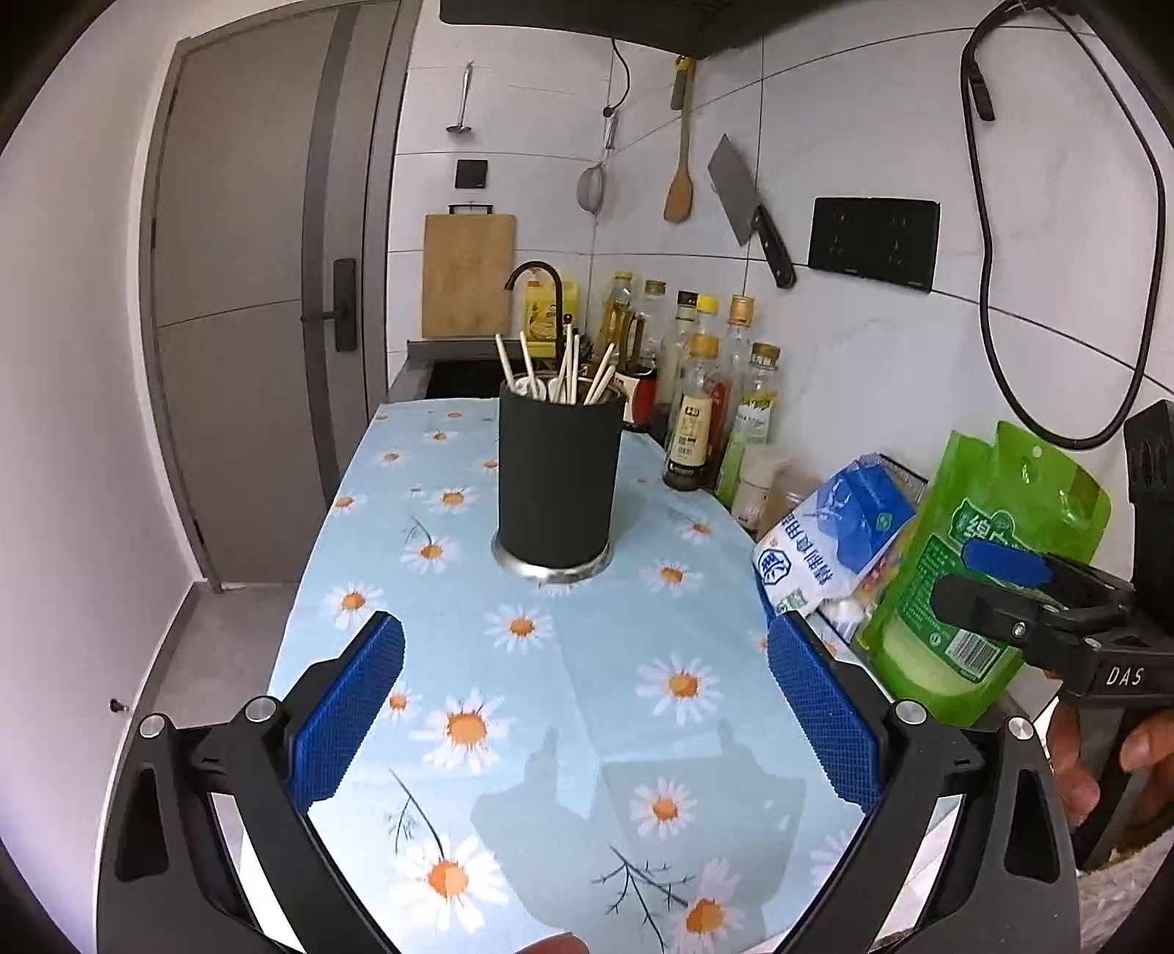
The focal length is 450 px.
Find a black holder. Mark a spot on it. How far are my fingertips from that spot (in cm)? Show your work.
Where the fingertips would meet: at (589, 609), depth: about 13.1 cm
Black holder: at (556, 452), depth: about 35.5 cm
Ahead = object depth - fingertip depth = 35.5 - 13.1 = 22.4 cm
Right of the fingertips: about -2.6 cm
Down from the fingertips: about -6.5 cm
Distance = sqrt(ahead^2 + right^2 + down^2) = sqrt(22.4^2 + (-2.6)^2 + (-6.5)^2) = 23.5 cm
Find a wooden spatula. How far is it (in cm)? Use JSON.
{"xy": [679, 203], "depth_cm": 69.0}
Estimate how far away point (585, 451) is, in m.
0.361
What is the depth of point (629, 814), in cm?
21.5
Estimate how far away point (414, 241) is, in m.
1.078
